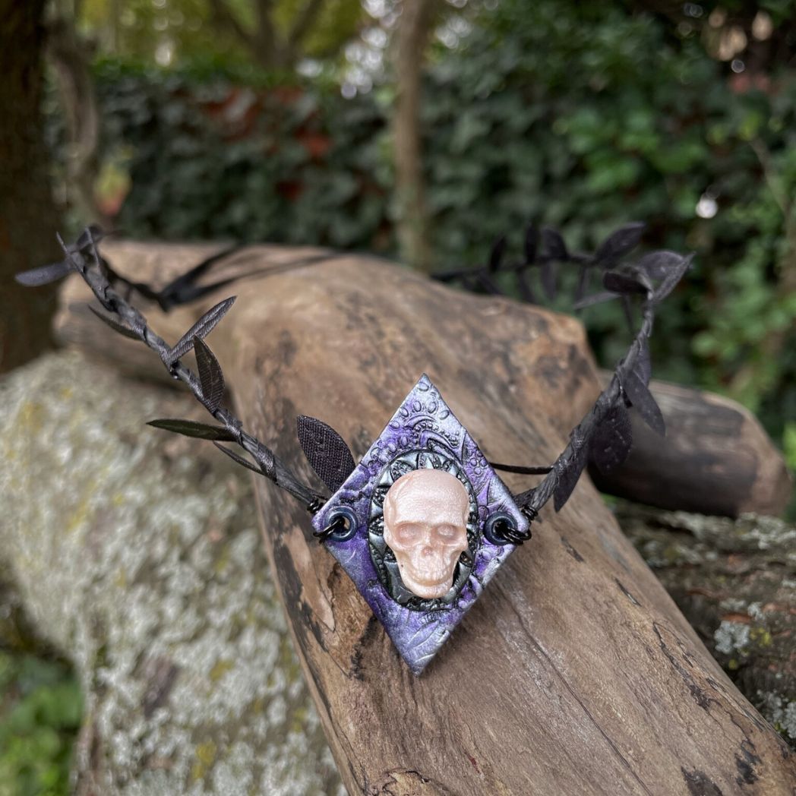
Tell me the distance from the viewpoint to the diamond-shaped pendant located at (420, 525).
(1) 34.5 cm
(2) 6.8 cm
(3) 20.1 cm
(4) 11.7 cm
(3) 20.1 cm
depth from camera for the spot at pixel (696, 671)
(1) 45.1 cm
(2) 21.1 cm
(2) 21.1 cm
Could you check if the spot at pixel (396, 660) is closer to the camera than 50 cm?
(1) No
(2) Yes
(2) Yes
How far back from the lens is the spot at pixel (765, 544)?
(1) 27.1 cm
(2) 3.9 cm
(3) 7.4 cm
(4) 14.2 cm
(1) 27.1 cm
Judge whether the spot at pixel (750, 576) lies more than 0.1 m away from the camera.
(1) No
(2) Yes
(2) Yes
